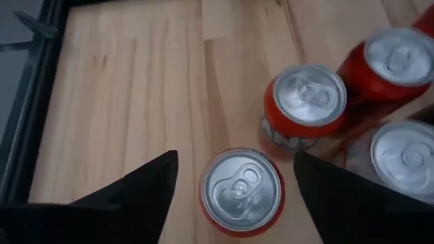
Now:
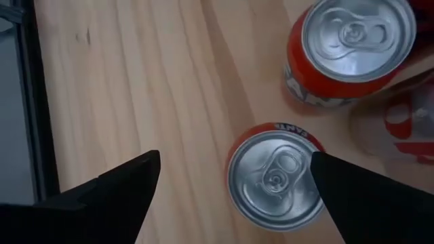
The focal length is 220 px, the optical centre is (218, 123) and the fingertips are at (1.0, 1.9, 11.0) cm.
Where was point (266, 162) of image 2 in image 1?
[234, 174]
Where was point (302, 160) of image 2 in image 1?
[262, 176]
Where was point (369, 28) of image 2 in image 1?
[318, 91]
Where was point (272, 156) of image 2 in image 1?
[240, 170]
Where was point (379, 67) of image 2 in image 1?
[326, 117]
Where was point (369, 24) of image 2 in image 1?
[318, 88]
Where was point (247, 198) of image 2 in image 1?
[215, 201]
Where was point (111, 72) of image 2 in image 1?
[116, 94]
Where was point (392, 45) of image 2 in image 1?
[333, 105]
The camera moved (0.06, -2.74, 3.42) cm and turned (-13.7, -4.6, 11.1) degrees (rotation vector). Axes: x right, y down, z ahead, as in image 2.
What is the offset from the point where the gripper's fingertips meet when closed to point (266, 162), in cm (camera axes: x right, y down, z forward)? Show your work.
Match in image 1: (234, 174)
Lens distortion: small
With the camera's turn undone = (234, 174) rotated by (13.7, 4.6, -11.1) degrees = (256, 115)
Disparity in y = 115 - 162 = -47 px
Pixels from centre = 115 - 123 = -8 px
Depth = (focal length × move down - pixels from centre × move ahead) / disparity = (220 × (-2.74) - (-8) × 3.42) / (-47) = (-602.8 - (-27.36)) / (-47) = -575.44 / (-47) = 12.2 cm
Right of the camera = (x - centre x) × depth / focal length = (266 - 218) × 12.2 / 220 = 2.7 cm
Down from the camera = (y - centre y) × depth / focal length = (162 - 123) × 12.2 / 220 = 2.2 cm
From the fingertips = (right, down, depth) - fingertips = (2.7, 2.2, 12.2) - (1.0, 1.9, 11.0) = (1.7, 0.3, 1.2) cm
Between the fingers? maybe
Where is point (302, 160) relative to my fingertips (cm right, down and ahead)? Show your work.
Match in image 1: (262, 176)
Lens distortion: small
With the camera's turn undone = (262, 176) rotated by (13.7, 4.6, -11.1) degrees = (284, 112)
Disparity in y = 112 - 160 = -48 px
Pixels from centre = 112 - 123 = -11 px
Depth = (focal length × move down - pixels from centre × move ahead) / disparity = (220 × (-2.74) - (-11) × 3.42) / (-48) = (-602.8 - (-37.62)) / (-48) = -565.18 / (-48) = 11.8 cm
Right of the camera = (x - centre x) × depth / focal length = (302 - 218) × 11.8 / 220 = 4.5 cm
Down from the camera = (y - centre y) × depth / focal length = (160 - 123) × 11.8 / 220 = 2.0 cm
From the fingertips = (right, down, depth) - fingertips = (4.5, 2.0, 11.8) - (1.0, 1.9, 11.0) = (3.5, 0.1, 0.8) cm
Between the fingers? maybe
